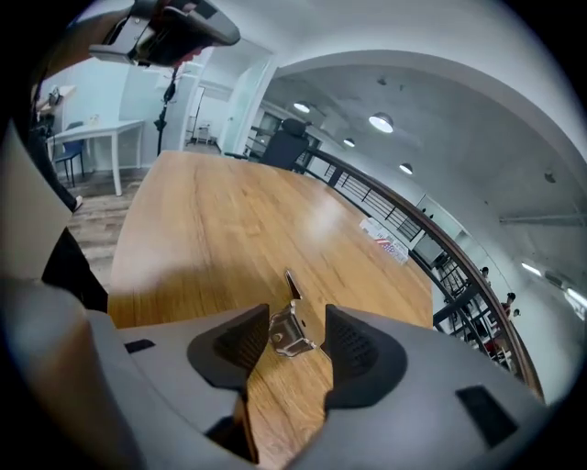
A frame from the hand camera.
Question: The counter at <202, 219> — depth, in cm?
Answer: 23.9

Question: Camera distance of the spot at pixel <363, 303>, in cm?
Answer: 25.1

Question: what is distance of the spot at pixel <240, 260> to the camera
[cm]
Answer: 21.5

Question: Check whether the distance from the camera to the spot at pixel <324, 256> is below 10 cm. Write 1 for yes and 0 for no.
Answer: 0

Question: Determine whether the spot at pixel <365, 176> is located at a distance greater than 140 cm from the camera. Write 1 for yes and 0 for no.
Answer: 0

